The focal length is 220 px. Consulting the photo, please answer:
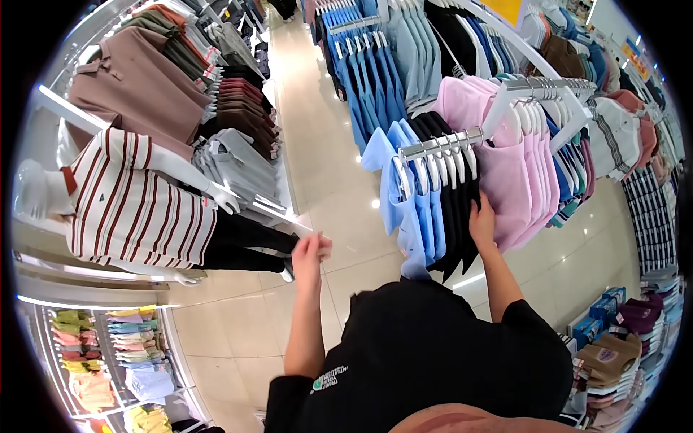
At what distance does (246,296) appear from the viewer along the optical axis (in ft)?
5.74

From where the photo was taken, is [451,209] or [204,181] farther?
[204,181]

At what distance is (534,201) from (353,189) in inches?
60.12

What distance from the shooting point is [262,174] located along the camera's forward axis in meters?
1.47

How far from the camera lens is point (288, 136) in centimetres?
202.0

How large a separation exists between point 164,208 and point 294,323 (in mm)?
603

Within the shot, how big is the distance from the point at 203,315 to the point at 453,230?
2.53 meters

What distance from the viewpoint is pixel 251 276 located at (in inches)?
70.12

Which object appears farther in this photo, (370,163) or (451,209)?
(370,163)

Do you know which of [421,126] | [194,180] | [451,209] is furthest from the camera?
[194,180]

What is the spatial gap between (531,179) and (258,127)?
1.55 m

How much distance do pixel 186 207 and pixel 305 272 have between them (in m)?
0.60

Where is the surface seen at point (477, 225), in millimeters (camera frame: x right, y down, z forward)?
(322, -2, 509)

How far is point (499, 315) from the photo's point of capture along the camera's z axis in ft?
1.31

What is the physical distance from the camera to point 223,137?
106.7 centimetres

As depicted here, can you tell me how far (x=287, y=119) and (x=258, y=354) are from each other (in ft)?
7.83

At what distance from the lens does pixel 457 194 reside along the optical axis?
518 mm

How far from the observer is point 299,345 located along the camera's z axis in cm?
43.0

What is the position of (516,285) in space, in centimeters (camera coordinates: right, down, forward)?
(38.8, 14.2, 40.5)

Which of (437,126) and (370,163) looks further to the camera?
(370,163)

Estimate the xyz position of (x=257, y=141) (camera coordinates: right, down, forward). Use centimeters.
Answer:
(-67.4, -60.1, 139.1)

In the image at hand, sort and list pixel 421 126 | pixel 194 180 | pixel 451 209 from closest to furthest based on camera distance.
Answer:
pixel 451 209, pixel 421 126, pixel 194 180

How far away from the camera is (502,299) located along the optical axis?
0.40 m
